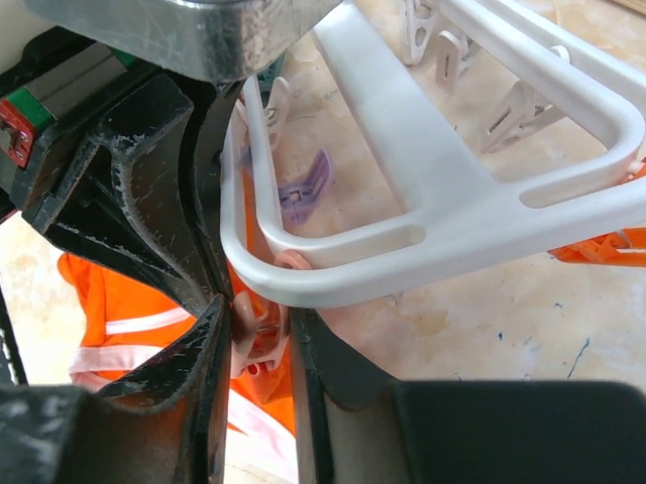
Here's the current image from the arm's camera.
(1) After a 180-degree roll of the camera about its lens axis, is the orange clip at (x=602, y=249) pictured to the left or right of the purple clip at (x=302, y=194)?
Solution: Left.
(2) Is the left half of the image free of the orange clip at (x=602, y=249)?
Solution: Yes.
